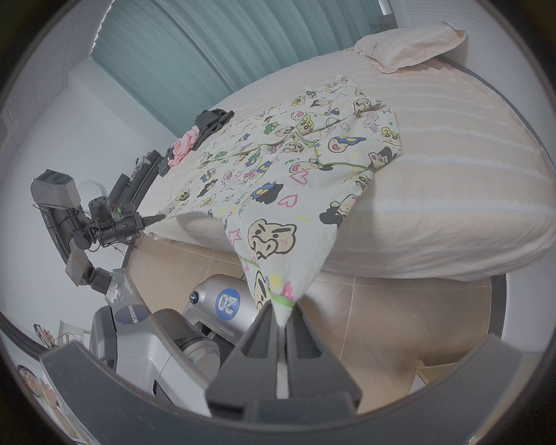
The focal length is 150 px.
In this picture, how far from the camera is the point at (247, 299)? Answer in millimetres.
Estimated at 384 millimetres.

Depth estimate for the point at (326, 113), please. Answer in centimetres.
Estimated at 28.4 centimetres.

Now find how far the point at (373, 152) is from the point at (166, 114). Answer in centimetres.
roughly 287.3 centimetres

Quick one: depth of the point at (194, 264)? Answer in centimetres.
It's about 95.8 centimetres away.

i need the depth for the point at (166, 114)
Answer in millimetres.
Roughly 1669 millimetres from the viewpoint.

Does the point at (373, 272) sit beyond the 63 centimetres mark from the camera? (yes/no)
no

